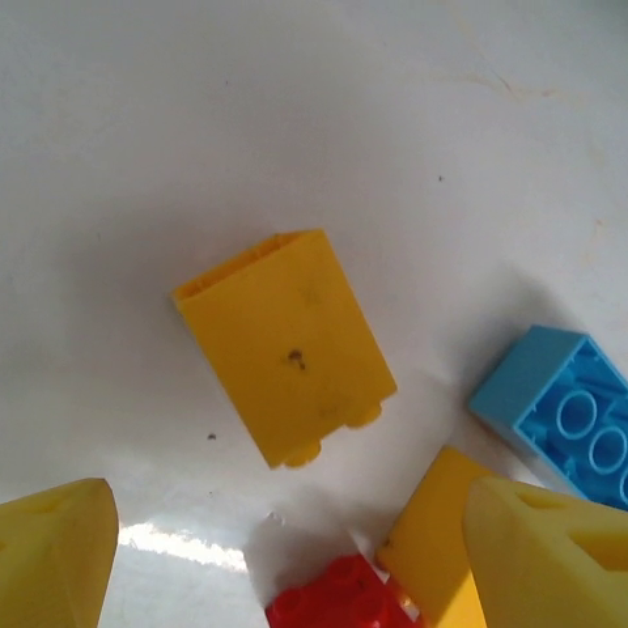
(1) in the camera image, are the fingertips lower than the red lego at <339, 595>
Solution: No.
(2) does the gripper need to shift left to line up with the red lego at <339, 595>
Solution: No.
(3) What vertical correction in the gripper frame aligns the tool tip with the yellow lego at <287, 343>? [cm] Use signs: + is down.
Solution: -2.3
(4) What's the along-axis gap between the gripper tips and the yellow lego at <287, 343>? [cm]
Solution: 1.9
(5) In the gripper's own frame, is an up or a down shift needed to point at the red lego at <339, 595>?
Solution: down
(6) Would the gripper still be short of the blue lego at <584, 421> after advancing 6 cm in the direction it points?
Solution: No.
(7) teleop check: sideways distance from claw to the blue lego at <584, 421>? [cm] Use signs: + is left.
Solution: -7.9
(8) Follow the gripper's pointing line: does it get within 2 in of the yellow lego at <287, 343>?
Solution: Yes.
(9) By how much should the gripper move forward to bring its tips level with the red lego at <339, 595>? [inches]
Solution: 0.7
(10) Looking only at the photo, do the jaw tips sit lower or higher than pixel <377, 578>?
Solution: Higher.
